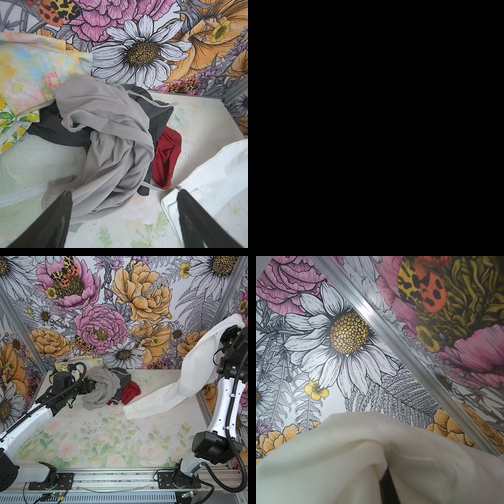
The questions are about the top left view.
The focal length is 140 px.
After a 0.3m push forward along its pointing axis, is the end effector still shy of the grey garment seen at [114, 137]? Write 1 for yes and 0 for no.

0

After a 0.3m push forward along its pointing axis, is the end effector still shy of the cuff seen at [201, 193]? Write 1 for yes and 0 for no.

0

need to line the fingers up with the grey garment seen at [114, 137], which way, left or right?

Left

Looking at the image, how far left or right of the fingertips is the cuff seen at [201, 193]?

Right: 208mm

